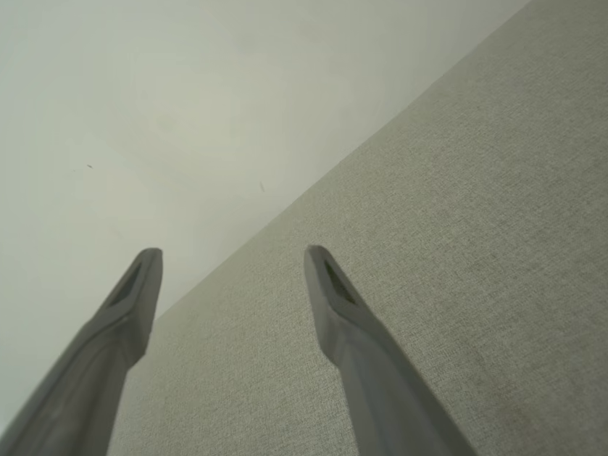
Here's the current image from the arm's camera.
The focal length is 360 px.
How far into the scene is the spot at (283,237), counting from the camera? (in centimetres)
42.7 centimetres
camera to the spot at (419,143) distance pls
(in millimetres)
363 millimetres
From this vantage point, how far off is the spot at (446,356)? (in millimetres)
201 millimetres
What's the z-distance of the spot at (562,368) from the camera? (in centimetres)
16.7 centimetres
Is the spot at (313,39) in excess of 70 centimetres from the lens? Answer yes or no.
No
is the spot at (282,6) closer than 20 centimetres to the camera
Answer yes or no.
No
